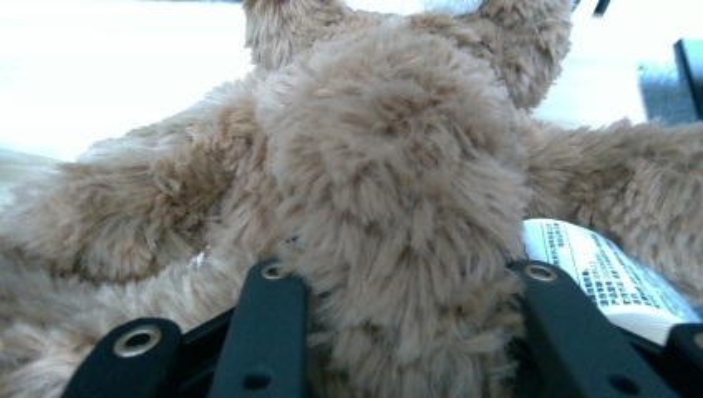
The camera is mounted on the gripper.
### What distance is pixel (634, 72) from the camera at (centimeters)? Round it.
Somewhere near 24cm.

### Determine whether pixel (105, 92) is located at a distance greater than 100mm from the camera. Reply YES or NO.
YES.

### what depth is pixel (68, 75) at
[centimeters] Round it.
Its depth is about 29cm.

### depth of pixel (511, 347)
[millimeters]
The camera is 69mm from pixel (511, 347).

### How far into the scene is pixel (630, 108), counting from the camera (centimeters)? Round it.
Somewhere near 22cm.

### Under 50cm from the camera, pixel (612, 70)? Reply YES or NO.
YES.

